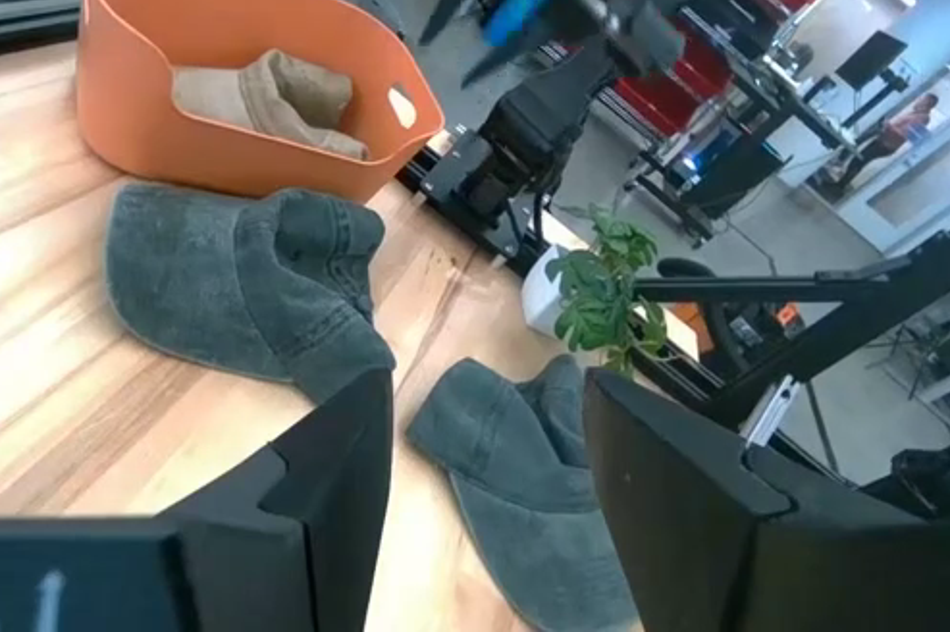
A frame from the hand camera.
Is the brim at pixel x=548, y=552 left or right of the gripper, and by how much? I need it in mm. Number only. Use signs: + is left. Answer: -64
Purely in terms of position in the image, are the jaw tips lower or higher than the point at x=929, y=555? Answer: higher
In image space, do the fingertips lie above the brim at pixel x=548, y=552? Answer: yes
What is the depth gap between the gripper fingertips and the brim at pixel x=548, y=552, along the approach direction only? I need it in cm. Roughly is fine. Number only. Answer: 23
